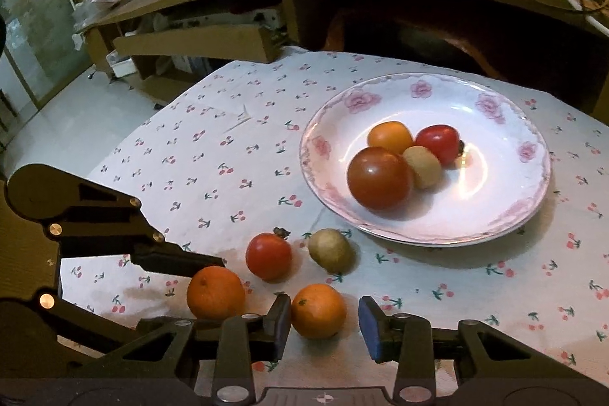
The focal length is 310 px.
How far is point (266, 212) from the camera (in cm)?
23.4
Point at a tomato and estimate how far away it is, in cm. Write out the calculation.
Location: (267, 255)
Edge pixels: (269, 232), (269, 282)
Apparent size = 282 − 232 = 50 px
Actual size ≈ 3.2 cm
Distance from the camera = focal length × actual size ÷ apparent size = 310 × 3.2 ÷ 50 = 19.8 cm
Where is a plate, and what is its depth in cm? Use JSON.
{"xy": [424, 225], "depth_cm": 19.4}
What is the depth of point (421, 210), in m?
0.20
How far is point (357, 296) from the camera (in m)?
0.18
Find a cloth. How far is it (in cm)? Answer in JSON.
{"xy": [223, 150], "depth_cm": 28.7}
